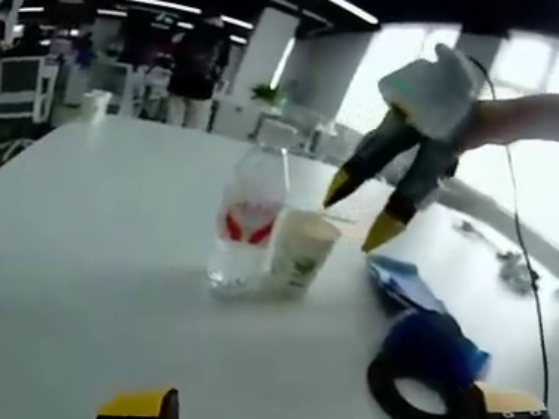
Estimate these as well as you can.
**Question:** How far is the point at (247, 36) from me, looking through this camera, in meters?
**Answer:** About 5.221 meters.

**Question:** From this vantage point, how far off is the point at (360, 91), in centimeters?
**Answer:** Its depth is about 427.4 centimeters.

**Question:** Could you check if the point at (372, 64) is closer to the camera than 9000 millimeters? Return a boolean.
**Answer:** True

